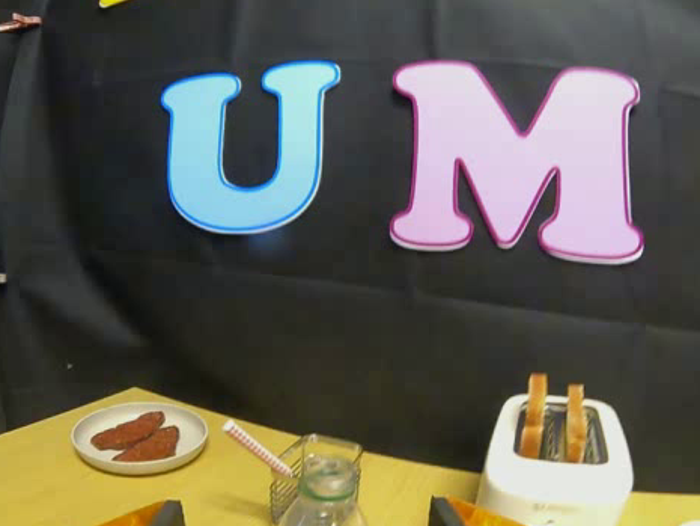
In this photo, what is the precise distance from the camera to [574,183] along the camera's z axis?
578 millimetres

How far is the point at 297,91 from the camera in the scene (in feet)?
2.305

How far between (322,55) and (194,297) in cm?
49.3

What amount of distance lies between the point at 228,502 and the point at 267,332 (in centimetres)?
32.5

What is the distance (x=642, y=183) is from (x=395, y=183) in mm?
333

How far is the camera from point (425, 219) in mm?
643

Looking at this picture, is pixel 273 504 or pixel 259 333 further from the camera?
pixel 259 333

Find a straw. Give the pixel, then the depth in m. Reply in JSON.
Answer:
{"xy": [256, 446], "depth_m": 0.399}

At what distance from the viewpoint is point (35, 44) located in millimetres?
913

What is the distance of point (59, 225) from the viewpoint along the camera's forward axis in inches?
36.10

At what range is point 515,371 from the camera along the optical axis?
2.009ft

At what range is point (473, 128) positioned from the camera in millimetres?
617

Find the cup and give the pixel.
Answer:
(315, 463)

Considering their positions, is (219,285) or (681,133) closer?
(681,133)

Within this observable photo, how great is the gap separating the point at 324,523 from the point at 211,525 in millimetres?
292

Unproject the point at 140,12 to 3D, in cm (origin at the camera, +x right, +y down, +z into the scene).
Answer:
(-40.7, -59.8, 82.0)

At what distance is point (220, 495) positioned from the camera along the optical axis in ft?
1.588

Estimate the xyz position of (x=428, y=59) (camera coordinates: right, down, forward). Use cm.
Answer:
(11.4, -32.9, 63.6)

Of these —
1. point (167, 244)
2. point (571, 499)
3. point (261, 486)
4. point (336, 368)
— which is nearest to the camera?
point (571, 499)
